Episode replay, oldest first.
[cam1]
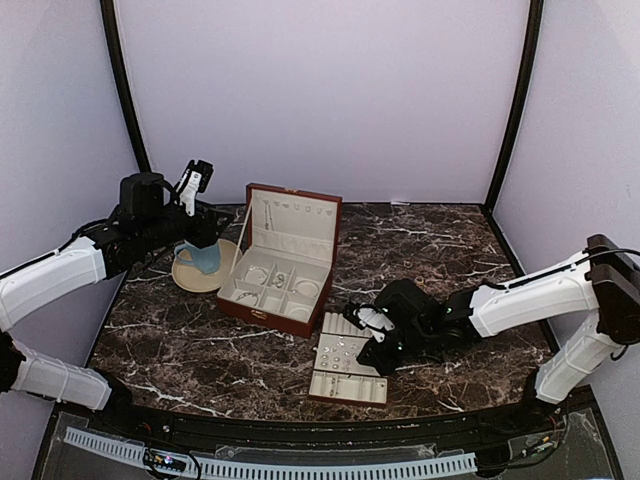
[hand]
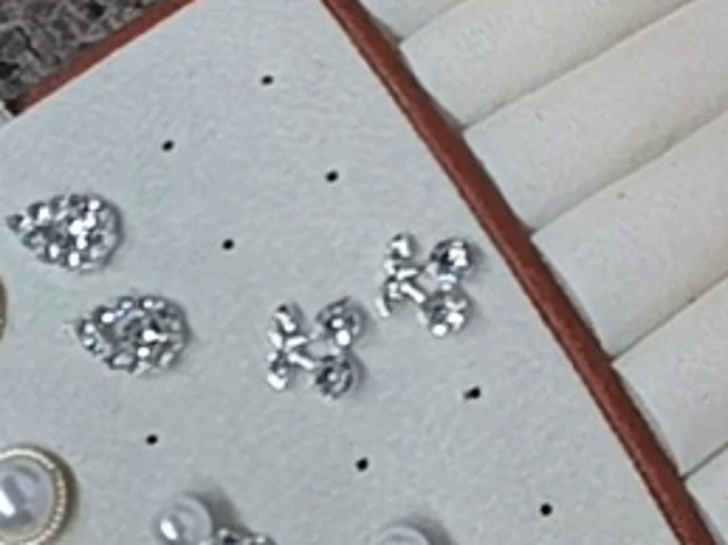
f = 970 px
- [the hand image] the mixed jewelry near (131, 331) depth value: 0.11 metres
